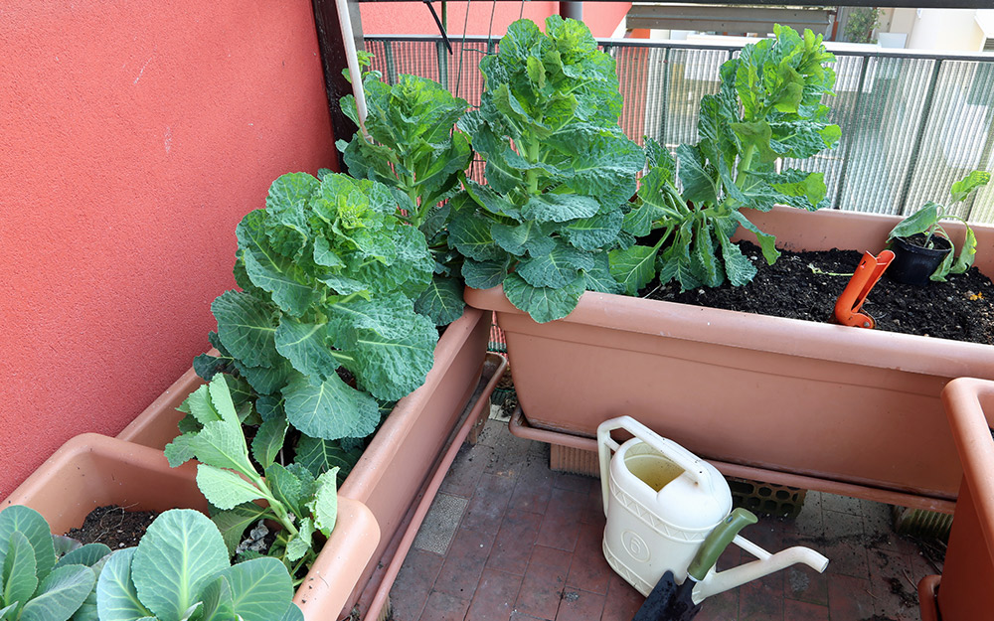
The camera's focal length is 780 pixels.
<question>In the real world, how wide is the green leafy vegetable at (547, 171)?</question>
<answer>0.31 m.</answer>
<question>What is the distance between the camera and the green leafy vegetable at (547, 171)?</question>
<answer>1.40 m.</answer>
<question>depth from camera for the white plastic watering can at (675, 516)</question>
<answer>1.39 m.</answer>
